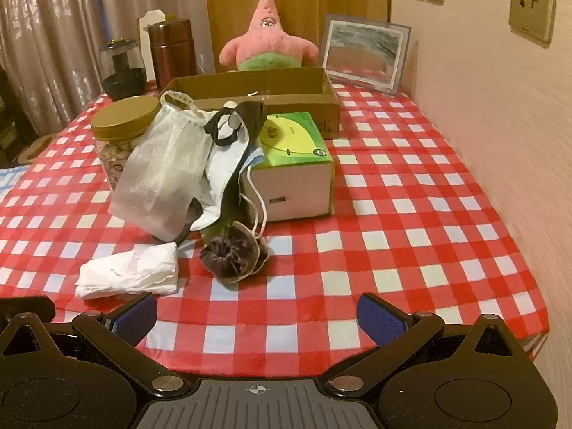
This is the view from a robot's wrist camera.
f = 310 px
Q1. Let's figure out how wide the tissue box at pixel [293, 181] is. Reply in plain English.
A1. The width across the tissue box at pixel [293, 181] works out to 84 mm.

Q2. The cardboard box at pixel [293, 90] or the white cloth at pixel [140, 270], which one's closer? Reply in plain English.
A2. Between the white cloth at pixel [140, 270] and the cardboard box at pixel [293, 90], the one closer to the camera is the white cloth.

Q3. Of the two, the tissue box at pixel [293, 181] and the pink starfish plush, which is closest to the camera? Reply in plain English.
A3. Out of the tissue box at pixel [293, 181] and the pink starfish plush, closest to the camera is the tissue box.

Q4. how far is the white cloth at pixel [140, 270] from the tissue box at pixel [293, 181] in real life
Reply in plain English.
A4. Measured in 3D, the distance from the tissue box at pixel [293, 181] to the white cloth at pixel [140, 270] is 182 mm.

